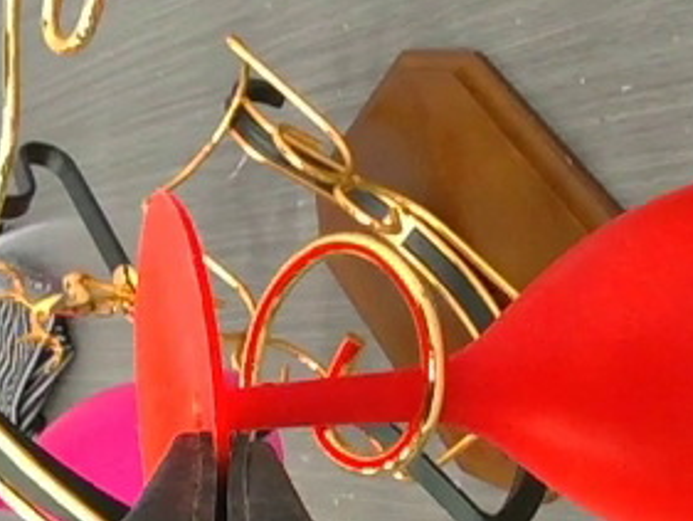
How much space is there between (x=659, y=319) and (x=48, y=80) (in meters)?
0.71

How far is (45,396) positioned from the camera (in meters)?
0.77

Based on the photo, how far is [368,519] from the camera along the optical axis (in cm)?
52.5

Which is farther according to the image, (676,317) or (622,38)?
(622,38)

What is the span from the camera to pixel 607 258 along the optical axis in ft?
0.54

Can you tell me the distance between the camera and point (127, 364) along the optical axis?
2.279ft

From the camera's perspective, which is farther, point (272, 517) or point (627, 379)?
point (627, 379)

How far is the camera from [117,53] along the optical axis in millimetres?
708

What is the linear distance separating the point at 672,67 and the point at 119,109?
1.374 ft

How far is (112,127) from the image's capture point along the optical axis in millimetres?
713

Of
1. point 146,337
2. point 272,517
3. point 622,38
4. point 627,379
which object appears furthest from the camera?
point 622,38

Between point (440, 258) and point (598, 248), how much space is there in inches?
11.24

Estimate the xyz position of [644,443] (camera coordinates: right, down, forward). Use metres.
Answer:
(0.045, 0.028, 0.150)

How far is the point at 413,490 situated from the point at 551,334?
14.14 inches

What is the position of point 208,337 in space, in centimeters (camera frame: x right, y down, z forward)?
(-2.1, 1.1, 14.3)

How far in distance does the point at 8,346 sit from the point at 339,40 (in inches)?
16.63

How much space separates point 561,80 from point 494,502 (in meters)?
0.20

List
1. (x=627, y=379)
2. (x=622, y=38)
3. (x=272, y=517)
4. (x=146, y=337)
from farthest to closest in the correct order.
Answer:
(x=622, y=38), (x=146, y=337), (x=627, y=379), (x=272, y=517)

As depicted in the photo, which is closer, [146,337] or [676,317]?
[676,317]

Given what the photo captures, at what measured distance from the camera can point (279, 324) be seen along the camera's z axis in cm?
57.8

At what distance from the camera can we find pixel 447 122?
48.1cm

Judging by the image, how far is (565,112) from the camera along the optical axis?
0.45 m

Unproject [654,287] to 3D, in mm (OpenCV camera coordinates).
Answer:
(47, 5, 156)
